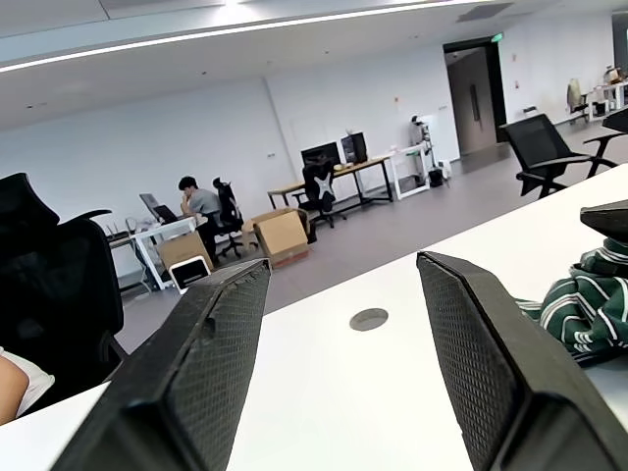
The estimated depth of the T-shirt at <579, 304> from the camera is 24 cm.
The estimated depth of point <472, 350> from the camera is 6 cm.
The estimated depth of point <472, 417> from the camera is 7 cm.
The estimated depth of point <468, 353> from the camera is 7 cm.
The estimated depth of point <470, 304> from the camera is 7 cm.
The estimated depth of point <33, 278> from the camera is 88 cm.
